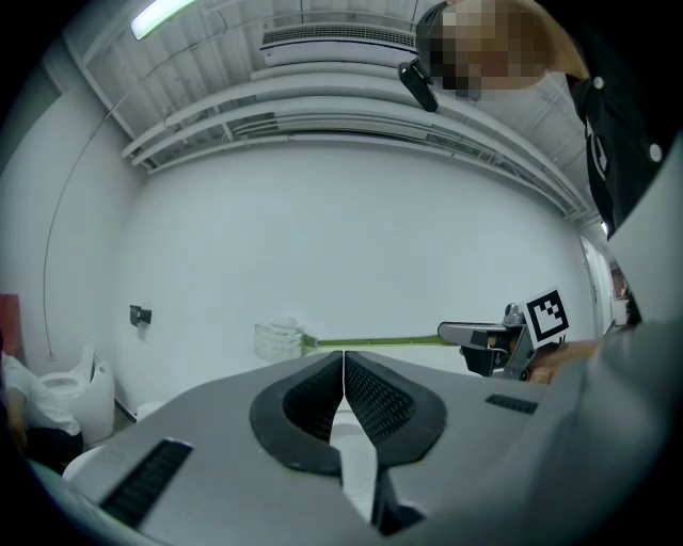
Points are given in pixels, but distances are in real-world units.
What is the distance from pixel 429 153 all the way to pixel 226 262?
1.709 m

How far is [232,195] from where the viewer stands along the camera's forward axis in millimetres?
937

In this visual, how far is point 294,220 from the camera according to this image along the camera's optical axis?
0.887 meters

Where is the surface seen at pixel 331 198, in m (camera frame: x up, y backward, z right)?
(0.454, -0.931, -0.068)

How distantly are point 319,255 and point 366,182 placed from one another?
0.594 m

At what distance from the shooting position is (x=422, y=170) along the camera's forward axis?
1.039 meters

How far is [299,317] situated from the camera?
2.455ft

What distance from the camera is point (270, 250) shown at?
2.739ft

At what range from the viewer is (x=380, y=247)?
2.804 feet

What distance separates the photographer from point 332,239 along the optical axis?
2.818 feet

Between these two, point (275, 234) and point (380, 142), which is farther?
point (380, 142)

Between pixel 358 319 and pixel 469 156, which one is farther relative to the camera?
pixel 469 156

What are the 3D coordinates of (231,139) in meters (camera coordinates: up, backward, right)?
(1.148, -0.968, -0.953)

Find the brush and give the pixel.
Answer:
(280,340)

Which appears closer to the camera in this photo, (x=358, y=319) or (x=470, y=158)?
(x=358, y=319)

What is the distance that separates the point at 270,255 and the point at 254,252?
0.103 metres

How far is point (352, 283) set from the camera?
31.51 inches

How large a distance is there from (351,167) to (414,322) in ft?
3.504
